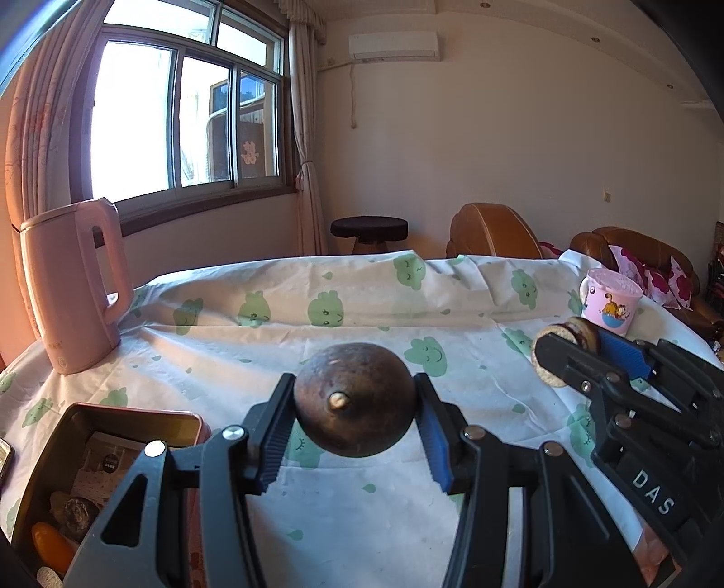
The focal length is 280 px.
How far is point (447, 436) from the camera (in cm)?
7.5
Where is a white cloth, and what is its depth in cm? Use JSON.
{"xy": [362, 317], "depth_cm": 33.7}
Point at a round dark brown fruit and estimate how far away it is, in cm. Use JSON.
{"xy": [355, 403], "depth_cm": 8.7}
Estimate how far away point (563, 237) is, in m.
1.976
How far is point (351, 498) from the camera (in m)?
0.144
